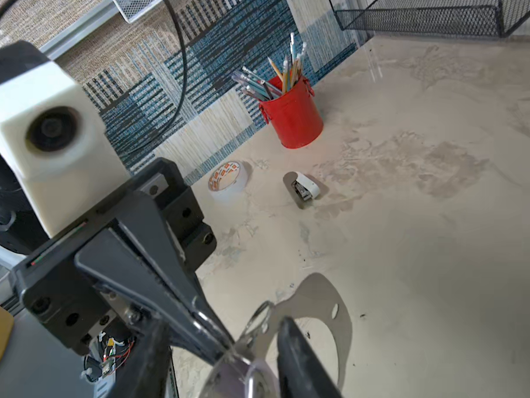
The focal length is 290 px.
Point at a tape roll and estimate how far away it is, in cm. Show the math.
Pixel: (226, 181)
Endpoints: (210, 191), (245, 168)
Apparent size = √((245 − 210)² + (191 − 168)²) = 42 px
True size ≈ 8.5 cm
Distance from the camera = focal length × true size ÷ apparent size = 290 × 8.5 ÷ 42 = 58.7 cm
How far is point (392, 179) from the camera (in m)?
0.426
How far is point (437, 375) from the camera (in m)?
0.263
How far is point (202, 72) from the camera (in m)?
0.704
